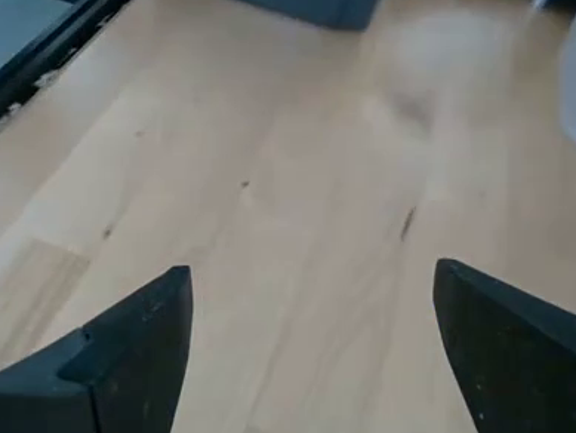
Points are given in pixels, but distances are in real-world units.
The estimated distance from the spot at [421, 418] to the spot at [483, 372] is one hundred twenty-nine millimetres.
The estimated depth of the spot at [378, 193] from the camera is two hundred seventy millimetres.
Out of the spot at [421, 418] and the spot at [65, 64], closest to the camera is the spot at [421, 418].
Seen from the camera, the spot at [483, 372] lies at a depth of eighty-seven millimetres.
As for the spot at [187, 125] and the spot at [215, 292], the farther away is the spot at [187, 125].
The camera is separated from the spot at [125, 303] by eighty-five millimetres.
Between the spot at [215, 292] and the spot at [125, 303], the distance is one hundred thirty-nine millimetres.
